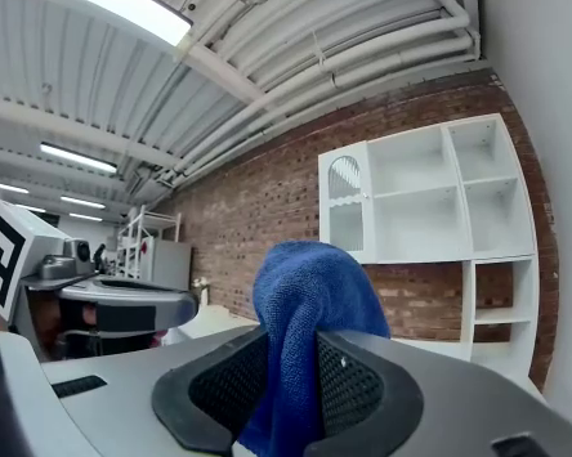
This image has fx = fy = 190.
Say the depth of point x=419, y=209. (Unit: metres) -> Point x=419, y=209 sits about 0.961 metres away.
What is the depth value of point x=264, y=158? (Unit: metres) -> It's roughly 1.989 metres from the lens.
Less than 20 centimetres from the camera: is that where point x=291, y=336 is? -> yep
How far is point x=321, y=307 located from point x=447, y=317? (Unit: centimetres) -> About 120.9 centimetres apart.
